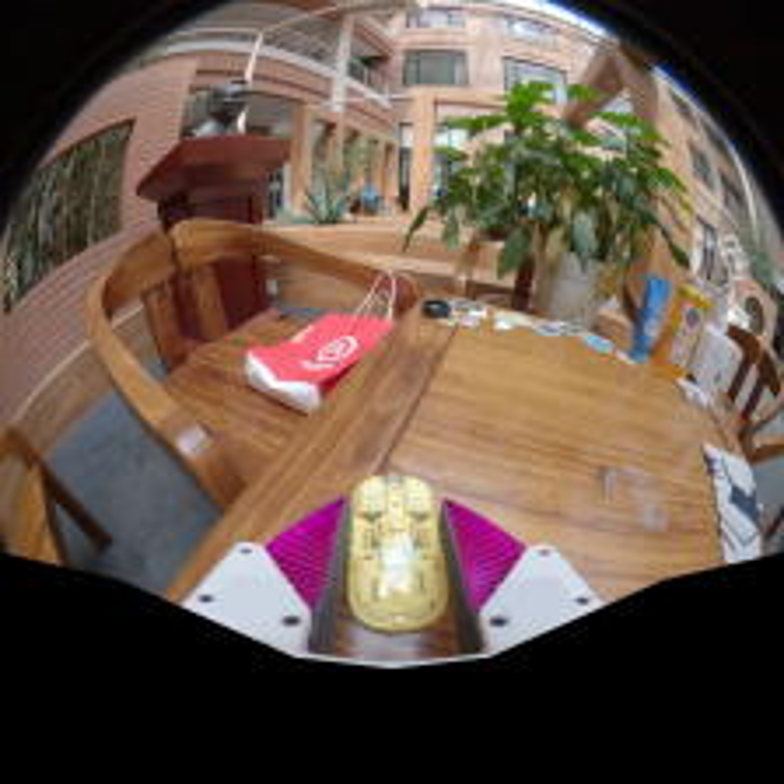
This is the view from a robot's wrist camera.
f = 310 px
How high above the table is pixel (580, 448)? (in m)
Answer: 0.000
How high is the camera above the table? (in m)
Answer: 0.185
